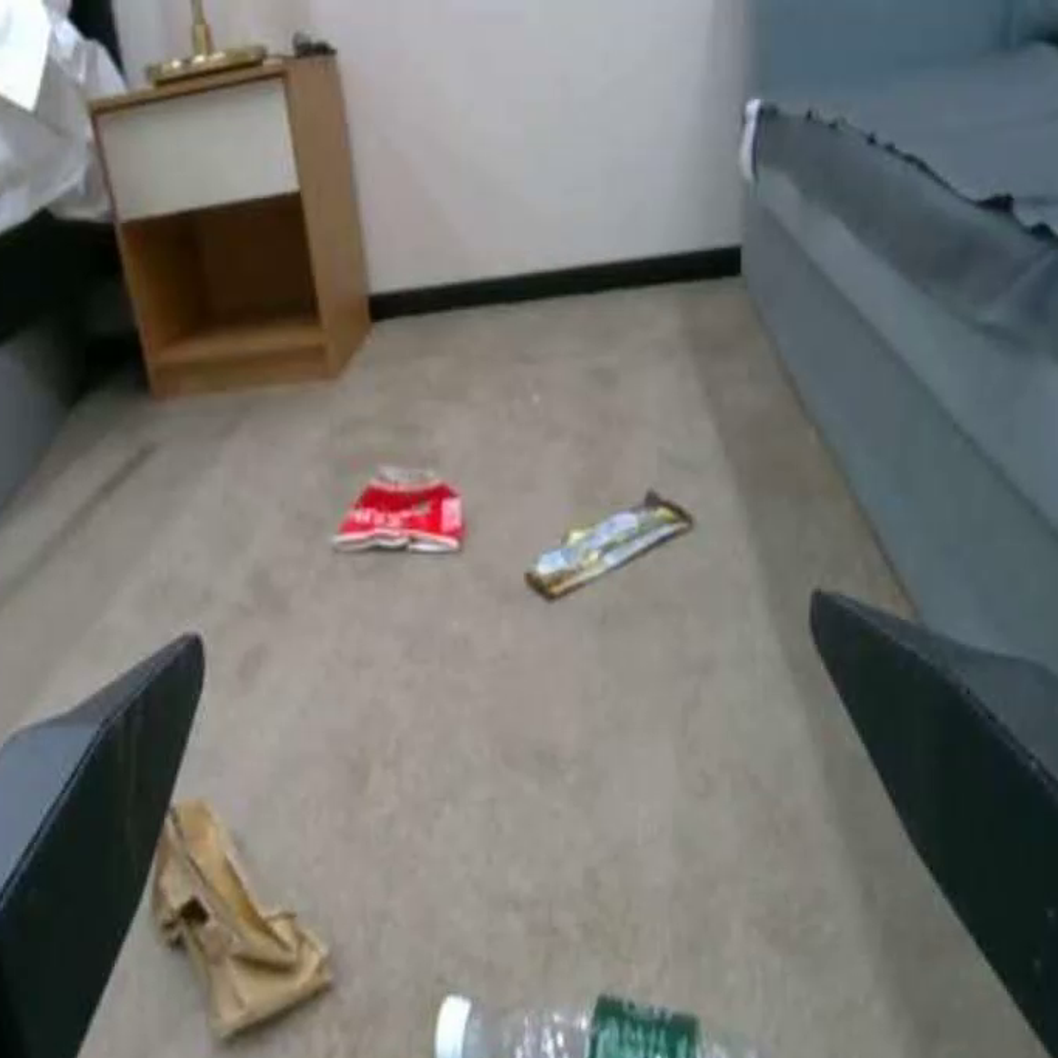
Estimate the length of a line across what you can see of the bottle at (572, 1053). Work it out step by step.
True size ≈ 18.1 cm
Opposite edges: (435, 1052), (756, 1055)
Size in pixels = √((756 − 435)² + (1055 − 1052)²) = 321 px
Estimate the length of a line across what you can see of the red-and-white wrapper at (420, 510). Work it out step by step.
True size ≈ 15.0 cm
Opposite edges: (351, 509), (462, 511)
Size in pixels = √((462 − 351)² + (511 − 509)²) = 111 px
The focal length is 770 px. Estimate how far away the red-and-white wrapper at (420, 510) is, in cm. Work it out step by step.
Depth = focal length × true size / size in pixels = 770 × 15.0 / 111 = 104.1 cm
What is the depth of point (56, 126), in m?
1.261
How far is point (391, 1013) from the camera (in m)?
0.495
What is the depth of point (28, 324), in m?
1.370
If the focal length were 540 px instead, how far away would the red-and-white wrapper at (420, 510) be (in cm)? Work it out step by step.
Depth = focal length × true size / size in pixels = 540 × 15.0 / 111 = 73.0 cm
